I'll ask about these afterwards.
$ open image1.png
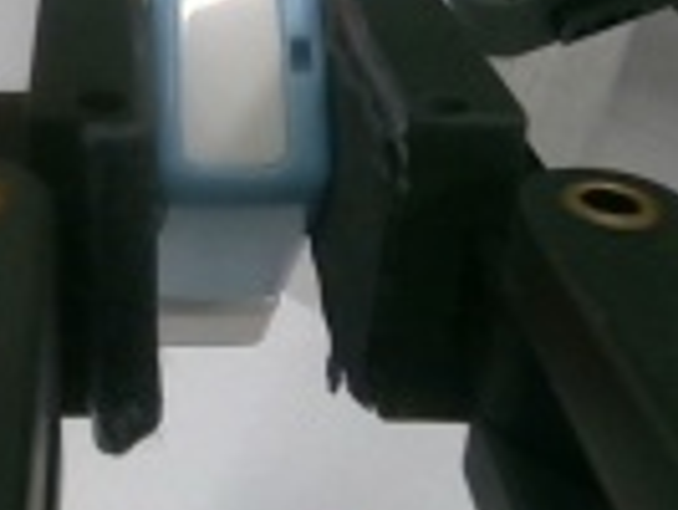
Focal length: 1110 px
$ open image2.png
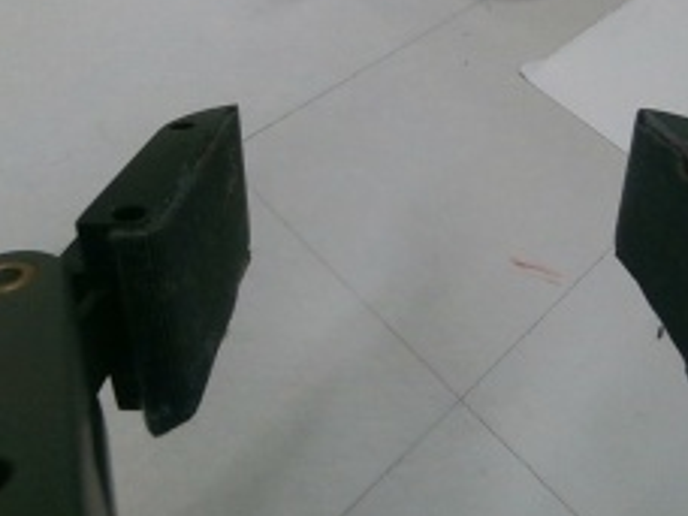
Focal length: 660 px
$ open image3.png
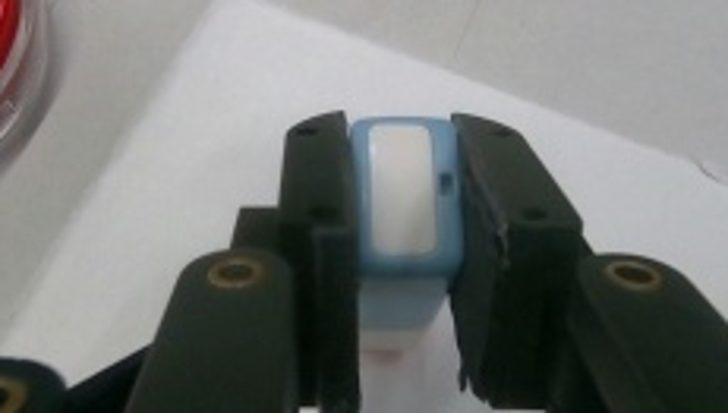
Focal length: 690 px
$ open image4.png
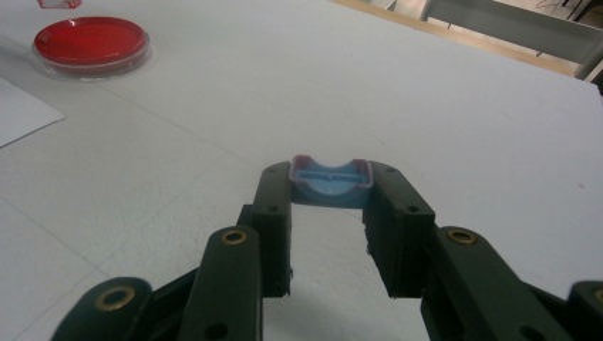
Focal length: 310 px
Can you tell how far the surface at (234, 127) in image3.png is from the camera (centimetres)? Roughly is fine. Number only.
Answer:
15
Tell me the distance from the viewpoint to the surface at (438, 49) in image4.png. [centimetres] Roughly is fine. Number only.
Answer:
34
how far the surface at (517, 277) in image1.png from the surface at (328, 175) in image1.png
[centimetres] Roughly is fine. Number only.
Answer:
3
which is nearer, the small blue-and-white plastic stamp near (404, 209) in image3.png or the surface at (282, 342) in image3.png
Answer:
surface at (282, 342) in image3.png
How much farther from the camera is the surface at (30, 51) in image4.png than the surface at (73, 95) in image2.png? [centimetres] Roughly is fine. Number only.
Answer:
5
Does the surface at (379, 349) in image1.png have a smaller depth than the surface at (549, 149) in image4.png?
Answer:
Yep.
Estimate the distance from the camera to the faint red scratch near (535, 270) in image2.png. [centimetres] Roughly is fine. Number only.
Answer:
17
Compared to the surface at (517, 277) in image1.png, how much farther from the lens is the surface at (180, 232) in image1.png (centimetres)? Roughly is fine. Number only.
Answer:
2
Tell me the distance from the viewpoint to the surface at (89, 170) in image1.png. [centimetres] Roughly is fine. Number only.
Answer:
8
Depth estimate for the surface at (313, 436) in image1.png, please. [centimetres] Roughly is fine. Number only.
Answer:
23
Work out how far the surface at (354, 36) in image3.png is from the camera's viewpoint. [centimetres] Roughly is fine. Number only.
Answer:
16
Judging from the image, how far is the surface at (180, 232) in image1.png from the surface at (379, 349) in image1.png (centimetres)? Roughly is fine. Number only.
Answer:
2
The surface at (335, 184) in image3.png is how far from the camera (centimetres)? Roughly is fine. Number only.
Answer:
10
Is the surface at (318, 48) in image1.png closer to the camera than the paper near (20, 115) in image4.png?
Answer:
Yep.
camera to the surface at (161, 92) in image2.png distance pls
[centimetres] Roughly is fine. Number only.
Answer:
19
